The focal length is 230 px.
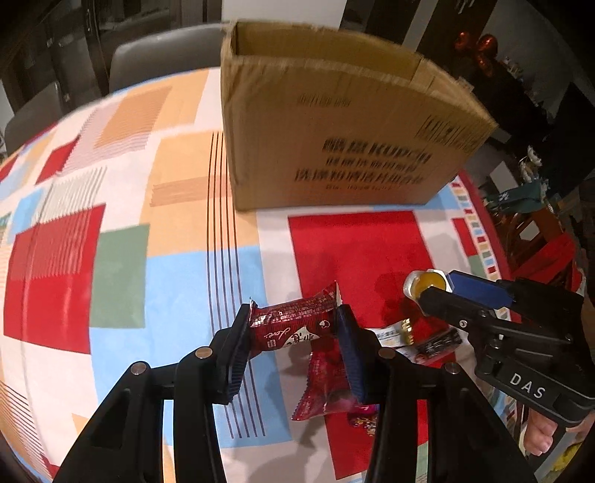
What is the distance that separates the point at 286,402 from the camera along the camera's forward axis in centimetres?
16.0

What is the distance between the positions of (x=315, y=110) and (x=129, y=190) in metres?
0.231

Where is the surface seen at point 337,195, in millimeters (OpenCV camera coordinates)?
(42, -56, 217)

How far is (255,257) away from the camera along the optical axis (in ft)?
0.676

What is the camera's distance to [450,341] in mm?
181

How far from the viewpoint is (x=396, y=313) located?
20.3 centimetres

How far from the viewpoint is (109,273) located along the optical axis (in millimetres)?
175

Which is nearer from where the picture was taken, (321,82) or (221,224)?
(321,82)

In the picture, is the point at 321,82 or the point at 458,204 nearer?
the point at 321,82

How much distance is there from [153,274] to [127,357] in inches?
3.33

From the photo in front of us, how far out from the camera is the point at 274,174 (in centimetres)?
17.3

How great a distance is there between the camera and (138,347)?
155 millimetres

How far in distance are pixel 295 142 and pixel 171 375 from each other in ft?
0.491

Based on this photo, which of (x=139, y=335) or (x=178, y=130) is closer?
(x=139, y=335)

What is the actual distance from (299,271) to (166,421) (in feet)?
0.620

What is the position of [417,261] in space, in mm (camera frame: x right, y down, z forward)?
(138, 9, 231)

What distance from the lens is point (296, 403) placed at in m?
0.160

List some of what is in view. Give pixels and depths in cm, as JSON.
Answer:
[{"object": "open cardboard box", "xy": [335, 126], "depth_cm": 13.4}, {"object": "dark red snack packet", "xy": [292, 323], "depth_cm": 10.7}, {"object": "patchwork cloth", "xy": [112, 223], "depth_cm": 19.5}]
